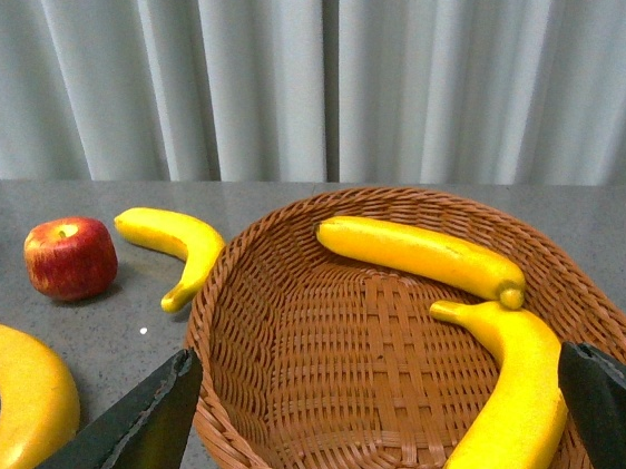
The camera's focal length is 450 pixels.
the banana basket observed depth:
28 centimeters
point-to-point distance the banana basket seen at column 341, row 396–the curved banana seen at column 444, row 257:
15 centimeters
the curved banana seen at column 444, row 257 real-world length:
18 centimeters
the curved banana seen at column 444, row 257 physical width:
4 centimeters
